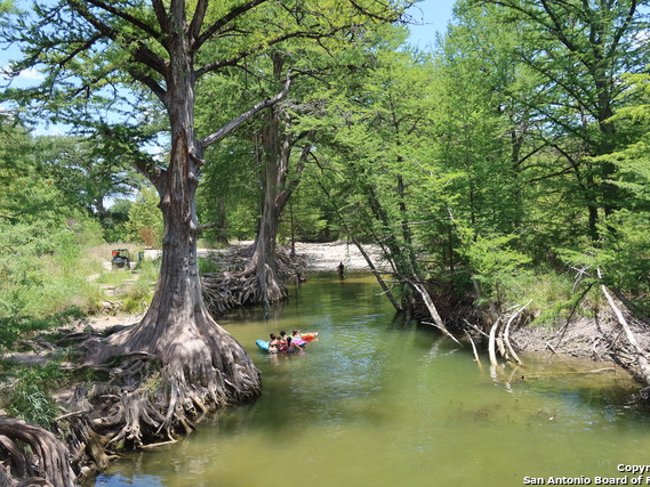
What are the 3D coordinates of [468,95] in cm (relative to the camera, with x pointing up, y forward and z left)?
(457, 1416, -443)

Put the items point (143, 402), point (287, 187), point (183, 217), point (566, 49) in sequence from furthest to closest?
1. point (287, 187)
2. point (566, 49)
3. point (183, 217)
4. point (143, 402)

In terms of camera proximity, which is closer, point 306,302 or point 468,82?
point 468,82

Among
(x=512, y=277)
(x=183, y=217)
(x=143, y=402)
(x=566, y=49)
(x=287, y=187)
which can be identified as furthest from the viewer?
(x=287, y=187)

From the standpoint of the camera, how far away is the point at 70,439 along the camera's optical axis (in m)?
6.77

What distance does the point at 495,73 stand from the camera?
16.6 meters

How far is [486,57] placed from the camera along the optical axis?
55.8 feet

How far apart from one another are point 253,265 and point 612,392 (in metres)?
16.2

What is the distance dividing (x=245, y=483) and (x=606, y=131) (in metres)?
12.9

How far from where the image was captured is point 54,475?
546cm

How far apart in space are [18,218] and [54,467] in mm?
3110

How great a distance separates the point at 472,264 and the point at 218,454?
838cm

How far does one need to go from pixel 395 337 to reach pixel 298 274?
47.7 feet

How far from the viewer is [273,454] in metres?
7.48

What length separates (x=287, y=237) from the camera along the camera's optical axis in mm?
46056

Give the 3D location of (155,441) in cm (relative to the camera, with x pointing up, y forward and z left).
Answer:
(-330, 781, 280)

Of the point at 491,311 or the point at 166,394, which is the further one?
the point at 491,311

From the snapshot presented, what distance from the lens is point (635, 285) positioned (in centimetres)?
816

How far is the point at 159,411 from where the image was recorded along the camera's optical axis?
799cm

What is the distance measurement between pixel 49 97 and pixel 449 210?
390 inches

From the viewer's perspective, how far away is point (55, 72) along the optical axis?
8.75m

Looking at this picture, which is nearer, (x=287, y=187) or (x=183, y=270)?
(x=183, y=270)

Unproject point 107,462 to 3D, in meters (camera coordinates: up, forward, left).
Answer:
(-3.30, 7.12, 3.26)
